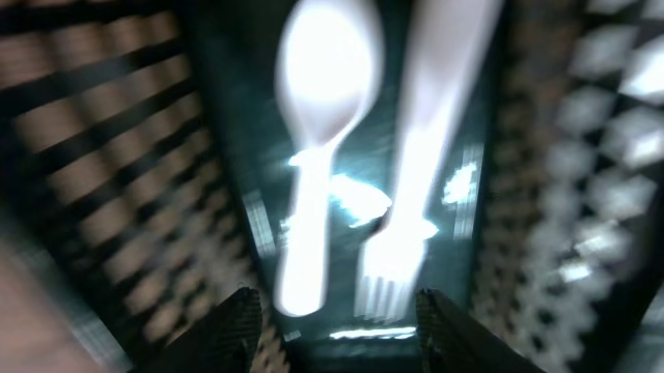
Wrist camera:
Does the white fork at (452, 22) sit on the left-hand side of the gripper in this picture? Answer: No.
distance from fingertips to the large white spoon at (330, 48) (centimeters)? Answer in a sentence. Answer: That's about 8.2 cm.
fingertips to the white fork at (452, 22), forward component along the gripper's axis only (centimeters)? Tell me briefly. Answer: 4.6 cm more.
The white fork at (452, 22) - up or down from the gripper axis in the wrist image? Answer in a sentence. Answer: Move the hand up.
